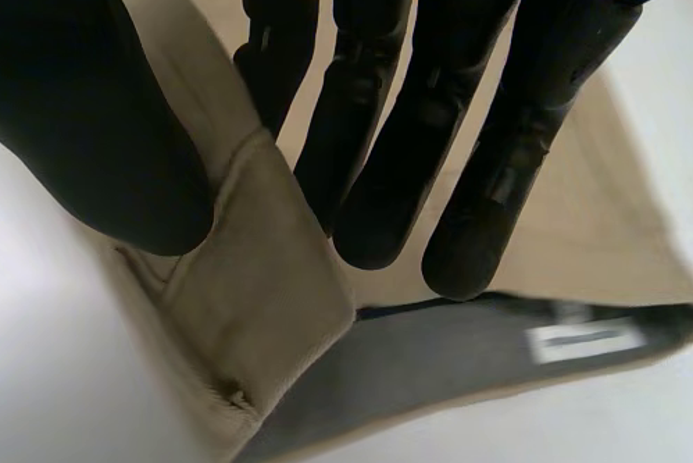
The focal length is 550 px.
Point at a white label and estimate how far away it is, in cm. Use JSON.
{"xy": [581, 339], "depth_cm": 27.0}
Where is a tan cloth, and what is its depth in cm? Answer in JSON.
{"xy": [565, 253], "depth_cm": 29.5}
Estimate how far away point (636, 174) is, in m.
0.356
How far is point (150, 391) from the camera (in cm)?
19.1
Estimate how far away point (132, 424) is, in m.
0.185
